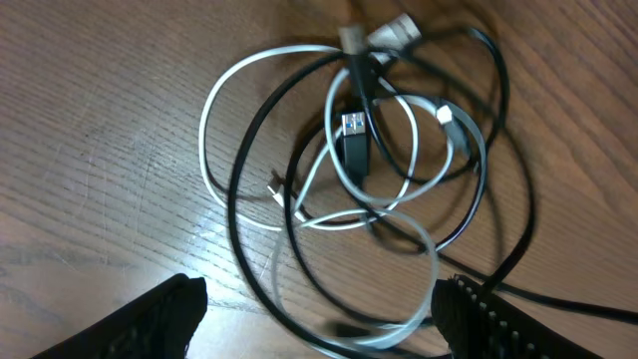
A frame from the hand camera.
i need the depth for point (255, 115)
18.3 centimetres.

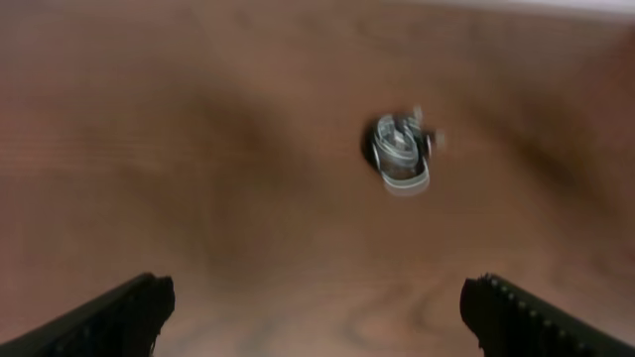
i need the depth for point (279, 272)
39.0 centimetres.

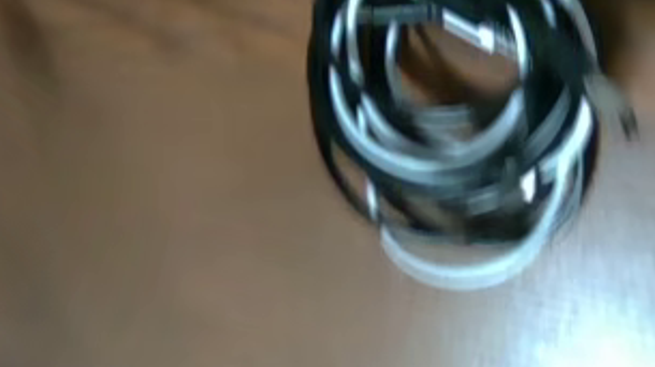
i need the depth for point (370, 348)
25.9 centimetres.

